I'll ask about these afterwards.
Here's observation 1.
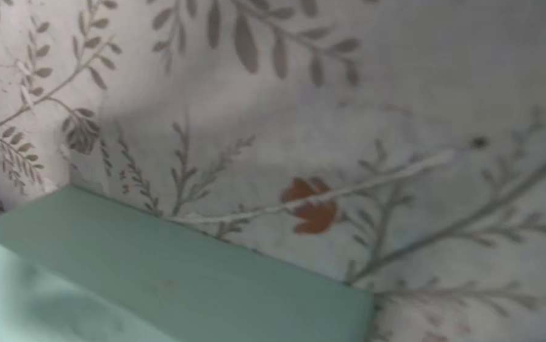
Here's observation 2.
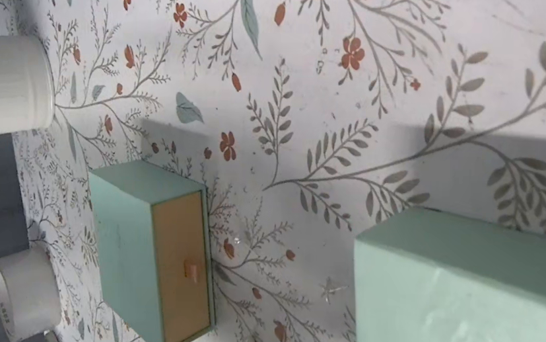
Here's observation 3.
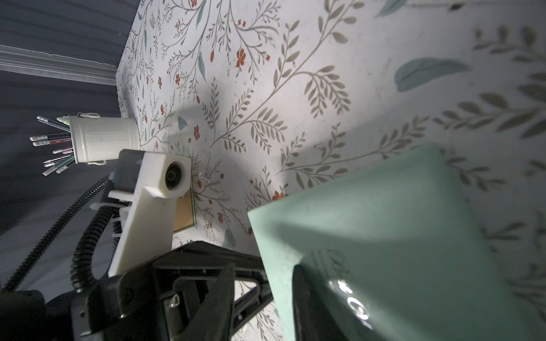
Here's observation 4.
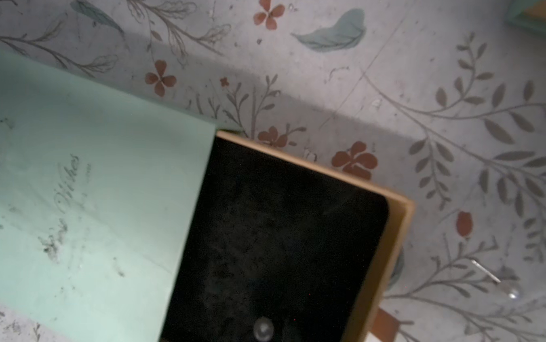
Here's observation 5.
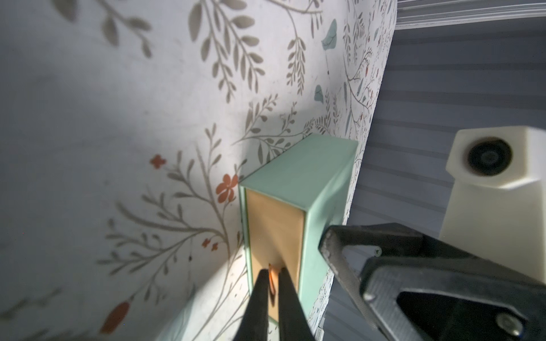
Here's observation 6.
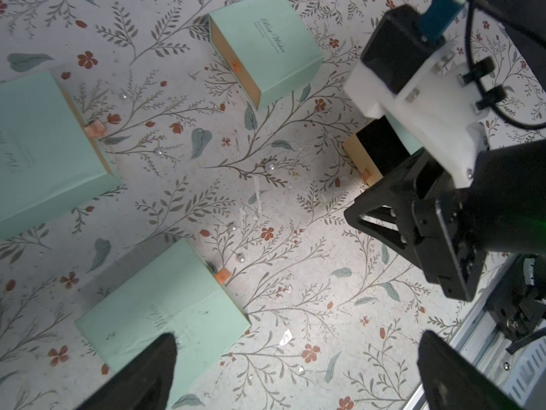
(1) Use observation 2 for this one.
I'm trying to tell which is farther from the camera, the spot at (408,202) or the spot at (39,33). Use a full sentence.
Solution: For the spot at (408,202) versus the spot at (39,33), the deeper object is the spot at (39,33).
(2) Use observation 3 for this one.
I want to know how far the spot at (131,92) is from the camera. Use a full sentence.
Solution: Along the camera's viewing axis, the spot at (131,92) is 45.6 centimetres out.
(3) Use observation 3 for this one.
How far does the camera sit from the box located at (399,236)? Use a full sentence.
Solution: Relative to the camera, the box located at (399,236) sits at a depth of 6.3 centimetres.
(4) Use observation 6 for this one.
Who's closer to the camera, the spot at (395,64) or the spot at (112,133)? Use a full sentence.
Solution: In the comparison between the spot at (395,64) and the spot at (112,133), the closer to the camera is the spot at (395,64).
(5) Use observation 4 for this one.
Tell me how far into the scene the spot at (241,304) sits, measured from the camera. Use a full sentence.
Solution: The z-distance from the camera to the spot at (241,304) is 10.6 centimetres.
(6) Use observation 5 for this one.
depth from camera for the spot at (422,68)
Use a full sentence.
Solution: The spot at (422,68) appears at a camera distance of 44.6 centimetres.
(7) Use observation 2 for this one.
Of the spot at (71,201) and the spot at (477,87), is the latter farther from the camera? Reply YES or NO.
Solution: NO.
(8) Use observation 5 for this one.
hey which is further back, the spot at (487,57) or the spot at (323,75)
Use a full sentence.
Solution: Checking the spot at (487,57) against the spot at (323,75), the farther from the camera turns out to be the spot at (487,57).
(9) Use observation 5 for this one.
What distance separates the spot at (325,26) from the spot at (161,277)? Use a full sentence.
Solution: The segment joining the spot at (325,26) and the spot at (161,277) has a length of 15.9 centimetres.
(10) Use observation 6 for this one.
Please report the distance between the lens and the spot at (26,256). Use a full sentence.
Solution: As far as I can tell, the spot at (26,256) is 22.0 centimetres from the camera.
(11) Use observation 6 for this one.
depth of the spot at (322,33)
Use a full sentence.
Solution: The distance from the camera to the spot at (322,33) is 31.8 centimetres.
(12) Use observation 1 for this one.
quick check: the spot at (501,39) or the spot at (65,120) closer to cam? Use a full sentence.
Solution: Between the spot at (65,120) and the spot at (501,39), the nearer to the camera turns out to be the spot at (501,39).
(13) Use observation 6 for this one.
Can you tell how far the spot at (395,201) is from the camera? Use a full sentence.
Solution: The camera is separated from the spot at (395,201) by 14.4 centimetres.
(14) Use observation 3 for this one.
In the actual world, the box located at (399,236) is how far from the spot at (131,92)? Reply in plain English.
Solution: Straight-line distance, the box located at (399,236) to the spot at (131,92): 56.6 centimetres.
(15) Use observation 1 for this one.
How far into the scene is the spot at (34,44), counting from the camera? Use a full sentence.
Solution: The spot at (34,44) appears at a camera distance of 11.6 centimetres.
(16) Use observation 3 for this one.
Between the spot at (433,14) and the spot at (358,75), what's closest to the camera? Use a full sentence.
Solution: When the spot at (433,14) and the spot at (358,75) are compared by distance to the camera, the closer is the spot at (433,14).
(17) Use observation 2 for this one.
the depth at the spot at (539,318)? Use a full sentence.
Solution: From the lens, the spot at (539,318) is about 10.2 centimetres away.
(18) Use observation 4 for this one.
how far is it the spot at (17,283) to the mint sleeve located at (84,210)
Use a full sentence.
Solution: The segment joining the spot at (17,283) and the mint sleeve located at (84,210) has a length of 4.3 centimetres.
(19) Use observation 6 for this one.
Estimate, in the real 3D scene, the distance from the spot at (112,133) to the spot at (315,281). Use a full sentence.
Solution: A straight line from the spot at (112,133) to the spot at (315,281) would be 24.3 centimetres long.
